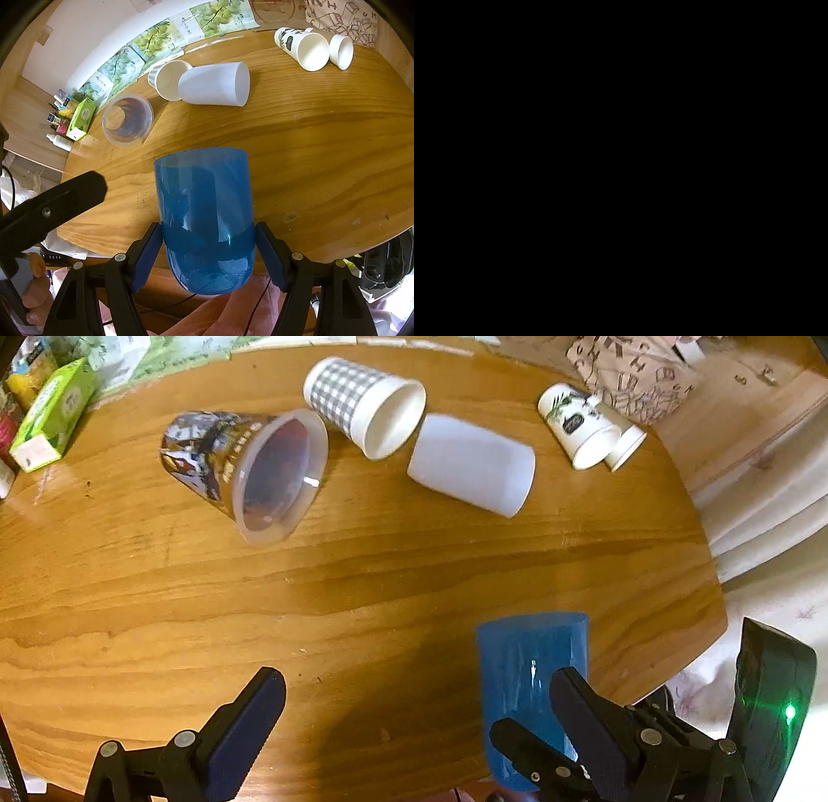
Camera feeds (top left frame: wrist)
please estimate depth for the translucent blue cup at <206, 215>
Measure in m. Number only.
0.091
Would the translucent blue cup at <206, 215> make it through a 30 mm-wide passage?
no
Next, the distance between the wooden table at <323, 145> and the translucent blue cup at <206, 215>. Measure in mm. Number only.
158
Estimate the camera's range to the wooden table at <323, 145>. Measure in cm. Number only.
14.6
